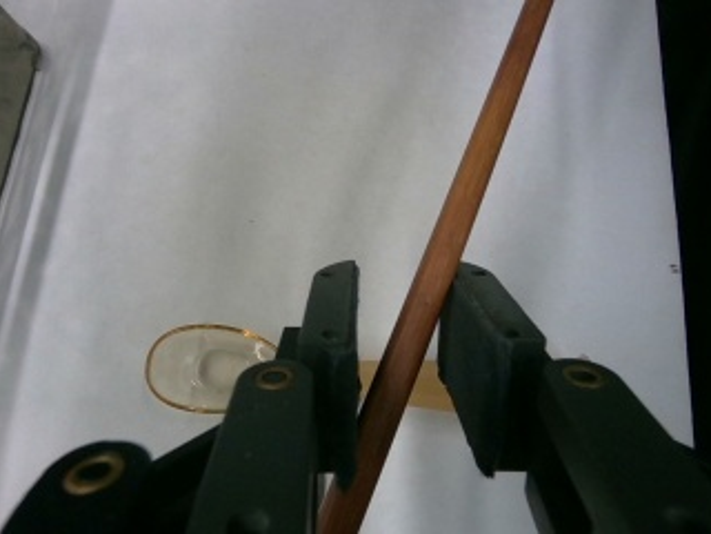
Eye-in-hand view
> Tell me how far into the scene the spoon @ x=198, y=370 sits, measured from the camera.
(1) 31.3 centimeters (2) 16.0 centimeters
(2) 16.0 centimeters
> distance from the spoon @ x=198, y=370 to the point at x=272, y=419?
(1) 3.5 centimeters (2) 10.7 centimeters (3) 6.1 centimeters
(2) 10.7 centimeters
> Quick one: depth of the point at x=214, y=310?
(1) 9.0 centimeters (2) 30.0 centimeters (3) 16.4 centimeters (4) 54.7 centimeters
(3) 16.4 centimeters
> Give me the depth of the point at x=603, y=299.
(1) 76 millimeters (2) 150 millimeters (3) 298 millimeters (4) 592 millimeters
(2) 150 millimeters
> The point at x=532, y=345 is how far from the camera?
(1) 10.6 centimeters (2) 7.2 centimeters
(2) 7.2 centimeters
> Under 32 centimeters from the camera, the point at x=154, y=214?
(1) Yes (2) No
(1) Yes
